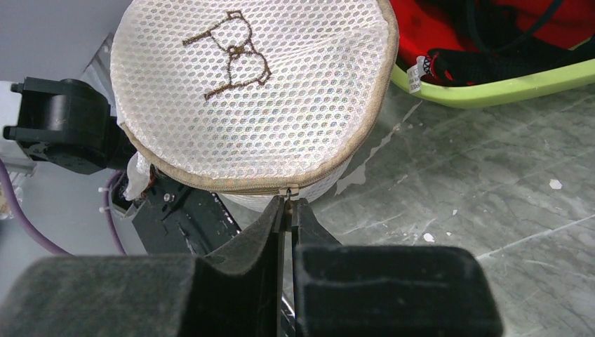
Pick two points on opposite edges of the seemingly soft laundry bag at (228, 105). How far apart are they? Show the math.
Physical size ≈ 13.8 cm
Edges: (116, 105), (380, 105)
Size in the image = 380 - 116 = 264 px
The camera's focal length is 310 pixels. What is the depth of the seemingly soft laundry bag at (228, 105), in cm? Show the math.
Depth = focal length * physical size / size in the image = 310 * 13.8 / 264 = 16.2 cm
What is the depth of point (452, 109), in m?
0.256
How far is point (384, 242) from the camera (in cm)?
26.0
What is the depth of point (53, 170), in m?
0.551
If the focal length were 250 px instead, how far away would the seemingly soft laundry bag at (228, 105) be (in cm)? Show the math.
Depth = focal length * physical size / size in the image = 250 * 13.8 / 264 = 13.1 cm
